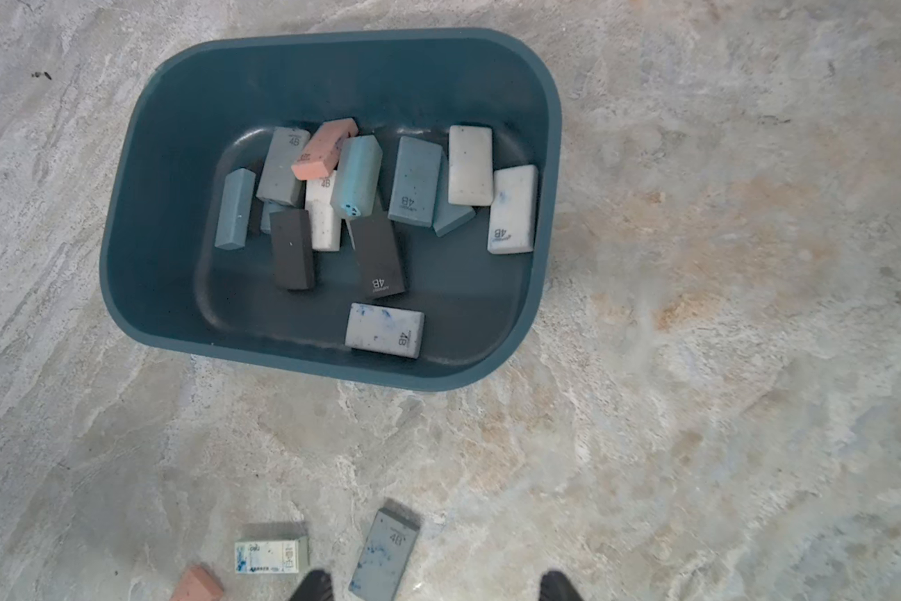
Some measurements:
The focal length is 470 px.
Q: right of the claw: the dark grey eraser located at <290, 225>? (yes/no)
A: No
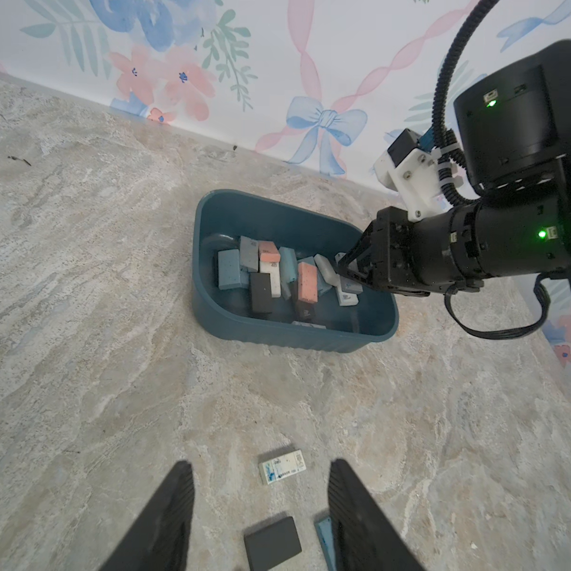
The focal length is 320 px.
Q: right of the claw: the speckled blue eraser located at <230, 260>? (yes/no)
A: No
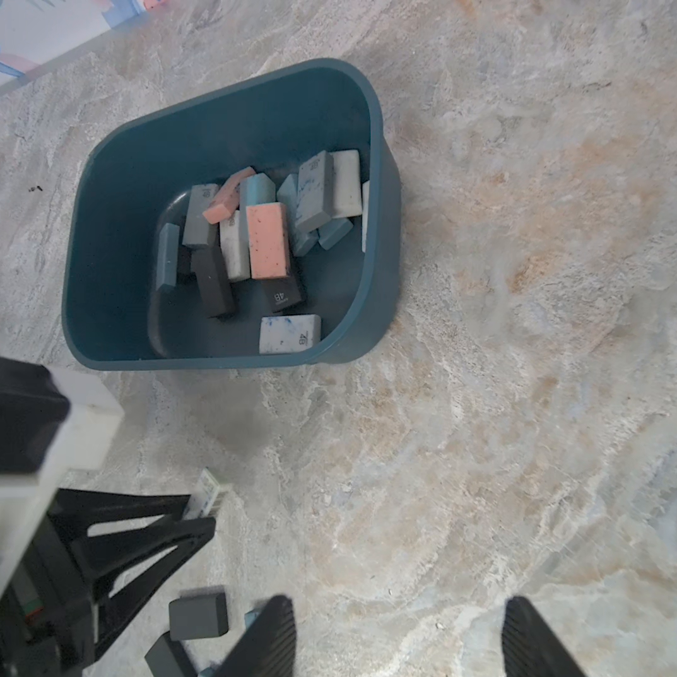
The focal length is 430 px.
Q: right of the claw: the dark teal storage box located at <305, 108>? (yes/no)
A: No
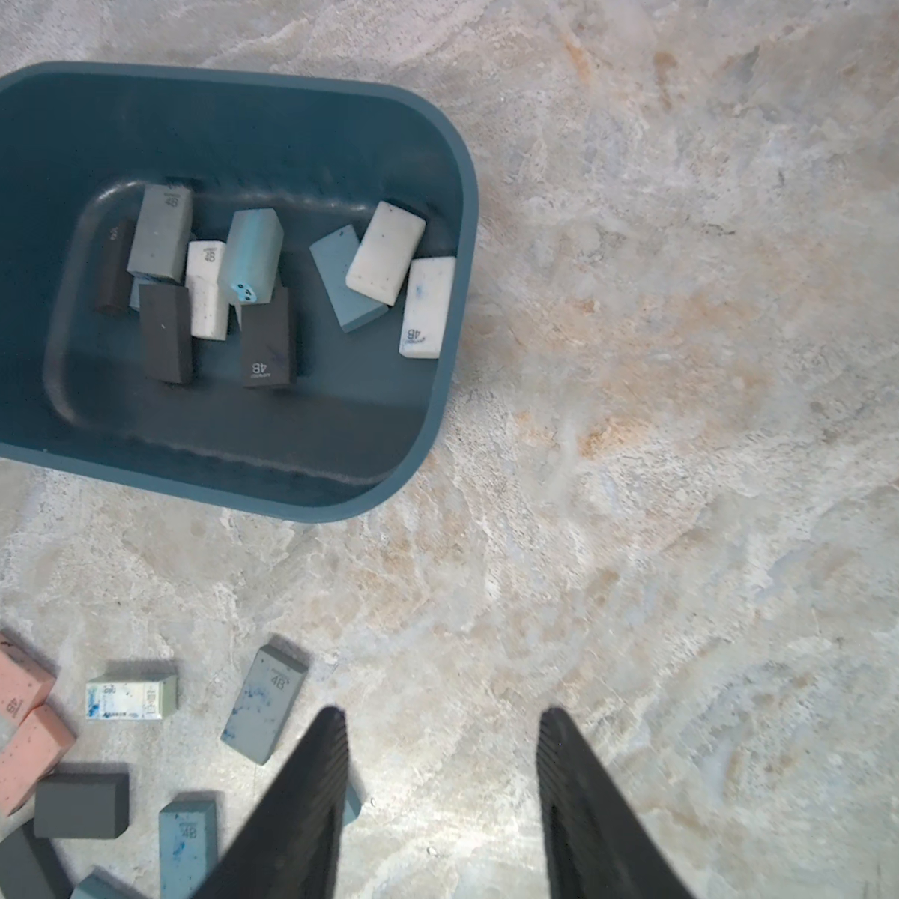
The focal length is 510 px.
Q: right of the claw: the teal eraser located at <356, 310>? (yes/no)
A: No
